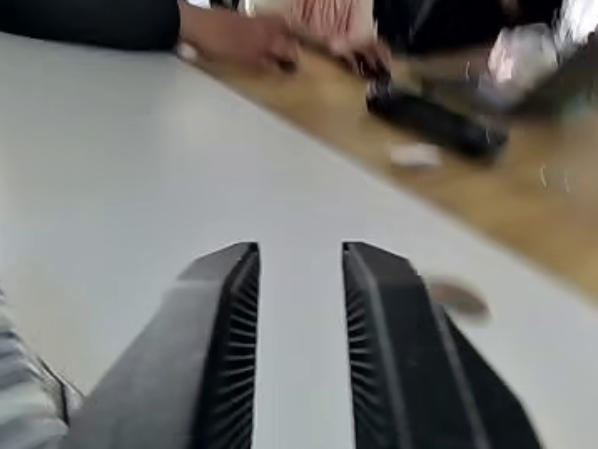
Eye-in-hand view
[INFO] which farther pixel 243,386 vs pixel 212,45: pixel 212,45
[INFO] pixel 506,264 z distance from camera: 0.424 meters
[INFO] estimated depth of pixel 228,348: 0.069 meters
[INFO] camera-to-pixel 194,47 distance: 0.783 meters
